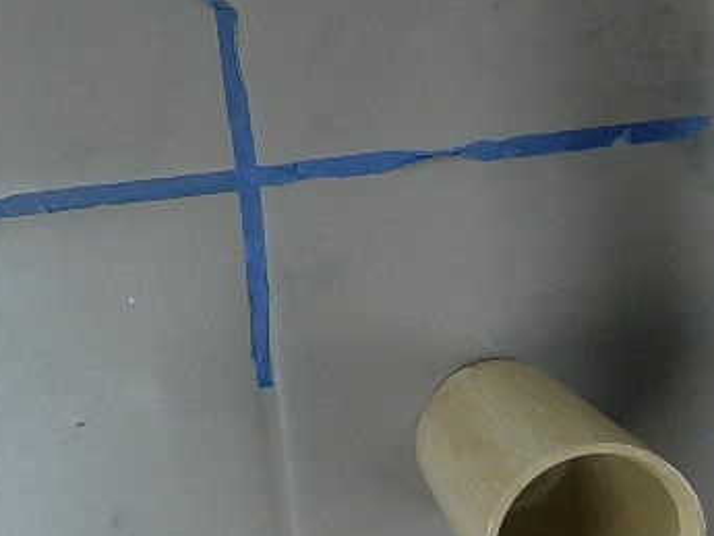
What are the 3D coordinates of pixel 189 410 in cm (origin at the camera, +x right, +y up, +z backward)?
(-8.1, -7.0, -45.8)

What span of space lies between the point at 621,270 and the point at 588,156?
5.7 centimetres

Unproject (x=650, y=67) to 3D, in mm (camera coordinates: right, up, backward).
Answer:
(136, 93, -462)

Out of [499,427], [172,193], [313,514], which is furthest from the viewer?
[313,514]

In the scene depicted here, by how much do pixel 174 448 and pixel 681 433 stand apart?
25.0 cm

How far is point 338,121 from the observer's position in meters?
0.448

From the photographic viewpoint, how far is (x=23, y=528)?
45.7 cm

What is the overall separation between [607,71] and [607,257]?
0.087 m

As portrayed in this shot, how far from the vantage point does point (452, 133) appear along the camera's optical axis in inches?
17.92

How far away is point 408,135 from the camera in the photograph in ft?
1.486

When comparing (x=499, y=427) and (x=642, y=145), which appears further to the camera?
(x=642, y=145)

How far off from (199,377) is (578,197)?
200 mm

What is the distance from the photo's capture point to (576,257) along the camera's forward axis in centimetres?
47.0

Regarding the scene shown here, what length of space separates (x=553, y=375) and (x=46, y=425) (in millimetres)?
248

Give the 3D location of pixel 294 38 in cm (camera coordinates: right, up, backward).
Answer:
(-2.9, 10.5, -44.1)

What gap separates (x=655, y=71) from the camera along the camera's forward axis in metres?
0.462

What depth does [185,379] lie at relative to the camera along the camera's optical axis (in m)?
0.456

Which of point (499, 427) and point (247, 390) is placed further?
point (247, 390)

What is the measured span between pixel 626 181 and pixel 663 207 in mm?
23

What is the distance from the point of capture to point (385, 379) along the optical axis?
1.535 ft

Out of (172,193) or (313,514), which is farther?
(313,514)

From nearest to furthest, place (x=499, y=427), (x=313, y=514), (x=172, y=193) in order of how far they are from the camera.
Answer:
(x=499, y=427) → (x=172, y=193) → (x=313, y=514)

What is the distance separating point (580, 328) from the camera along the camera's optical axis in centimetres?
47.6
